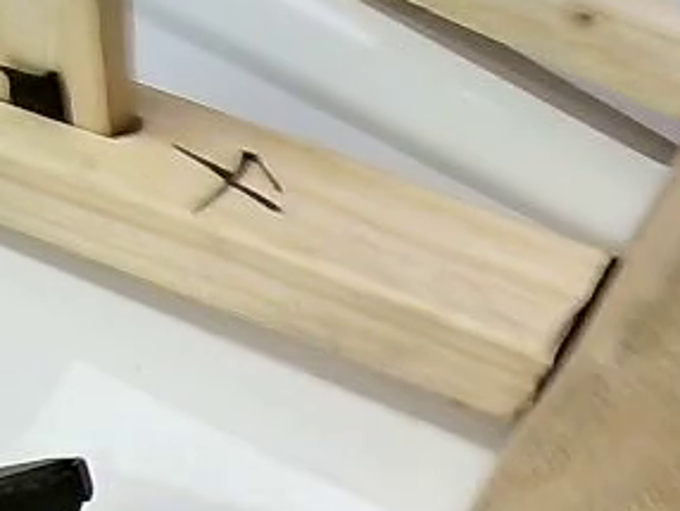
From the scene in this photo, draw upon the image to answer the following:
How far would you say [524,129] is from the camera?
0.241m

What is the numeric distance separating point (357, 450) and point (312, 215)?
4.4 centimetres

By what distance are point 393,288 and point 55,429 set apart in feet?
0.204

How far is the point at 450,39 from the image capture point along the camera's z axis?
272 mm

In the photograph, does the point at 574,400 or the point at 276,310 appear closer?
the point at 574,400

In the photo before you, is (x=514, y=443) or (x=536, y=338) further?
(x=536, y=338)

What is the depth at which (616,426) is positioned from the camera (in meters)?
0.078

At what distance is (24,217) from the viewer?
14.9 cm

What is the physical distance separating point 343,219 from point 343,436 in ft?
0.131

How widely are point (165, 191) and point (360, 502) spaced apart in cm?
6.4

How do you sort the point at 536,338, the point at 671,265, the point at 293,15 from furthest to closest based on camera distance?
the point at 293,15 → the point at 536,338 → the point at 671,265

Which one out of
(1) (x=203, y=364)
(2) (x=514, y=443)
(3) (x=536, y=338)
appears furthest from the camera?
(1) (x=203, y=364)

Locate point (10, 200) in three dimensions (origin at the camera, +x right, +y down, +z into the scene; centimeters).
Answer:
(-5.9, -0.8, 14.8)

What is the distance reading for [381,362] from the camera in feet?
0.426

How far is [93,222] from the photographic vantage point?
0.465ft

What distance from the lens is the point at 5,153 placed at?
5.60 inches

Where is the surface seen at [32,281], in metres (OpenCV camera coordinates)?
(-0.058, 0.006, 0.151)

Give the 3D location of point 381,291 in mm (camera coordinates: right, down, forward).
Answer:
(7, 6, 122)

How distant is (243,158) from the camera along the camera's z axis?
0.144 meters

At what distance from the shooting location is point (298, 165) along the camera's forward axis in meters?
0.144

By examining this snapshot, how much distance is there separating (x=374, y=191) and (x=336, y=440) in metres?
0.047

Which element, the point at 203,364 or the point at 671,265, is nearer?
the point at 671,265

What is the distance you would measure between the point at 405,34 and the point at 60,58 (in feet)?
0.499
